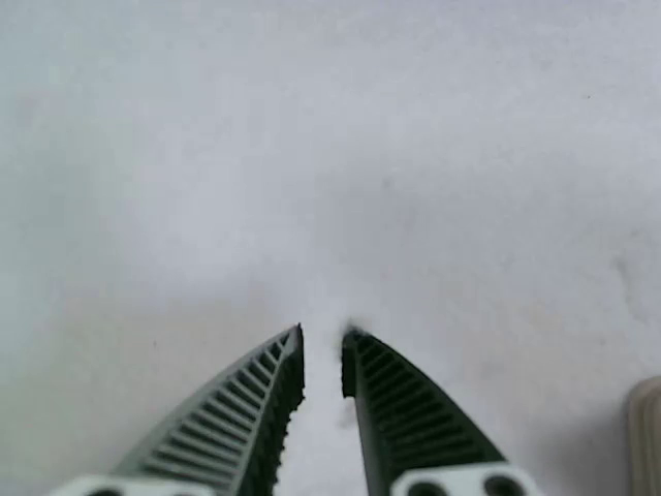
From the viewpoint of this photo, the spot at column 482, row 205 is 0.18 m away.
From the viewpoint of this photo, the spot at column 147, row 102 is 0.19 m away.
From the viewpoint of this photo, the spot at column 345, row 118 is 0.19 m away.
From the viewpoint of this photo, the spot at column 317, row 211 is 0.18 m away.
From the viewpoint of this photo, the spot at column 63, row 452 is 0.15 m away.
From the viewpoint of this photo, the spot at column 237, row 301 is 0.17 m away.
